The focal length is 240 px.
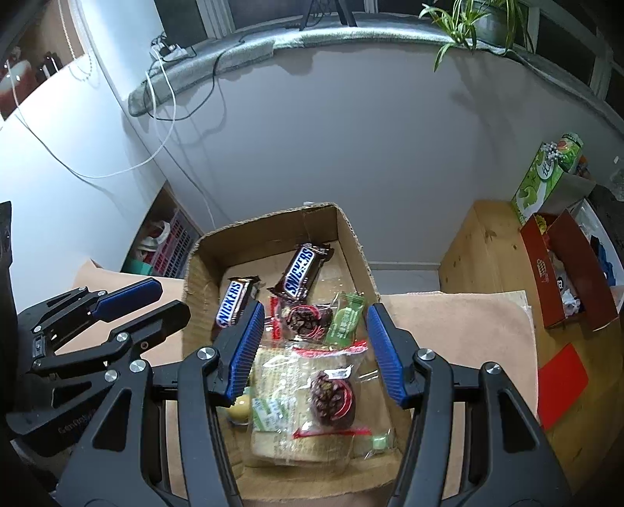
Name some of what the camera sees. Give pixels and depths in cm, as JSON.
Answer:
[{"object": "open cardboard box", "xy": [203, 254], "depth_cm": 24.6}, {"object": "tabletop", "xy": [460, 332], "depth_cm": 20.5}, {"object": "green candy packet", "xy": [345, 318], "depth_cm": 19.8}]

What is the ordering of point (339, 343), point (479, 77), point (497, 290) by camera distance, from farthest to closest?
point (497, 290) > point (479, 77) > point (339, 343)

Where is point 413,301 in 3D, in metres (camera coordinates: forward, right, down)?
(0.234, 0.105, 0.058)

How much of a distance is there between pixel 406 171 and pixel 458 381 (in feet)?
1.882

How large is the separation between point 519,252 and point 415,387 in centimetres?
66.1

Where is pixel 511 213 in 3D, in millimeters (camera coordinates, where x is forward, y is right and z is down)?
(538, 594, -101)

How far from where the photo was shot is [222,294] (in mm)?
262

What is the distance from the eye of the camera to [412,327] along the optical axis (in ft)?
0.722

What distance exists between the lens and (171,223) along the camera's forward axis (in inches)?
28.71

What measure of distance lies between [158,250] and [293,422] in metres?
0.729

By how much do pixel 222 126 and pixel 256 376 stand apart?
0.538m

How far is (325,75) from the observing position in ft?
1.237

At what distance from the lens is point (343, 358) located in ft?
0.511

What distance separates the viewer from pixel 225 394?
0.202 ft

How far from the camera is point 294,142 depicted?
0.527 metres

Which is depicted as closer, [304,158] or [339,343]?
[339,343]

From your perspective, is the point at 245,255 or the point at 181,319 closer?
the point at 181,319

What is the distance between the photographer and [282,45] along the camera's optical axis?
0.317m
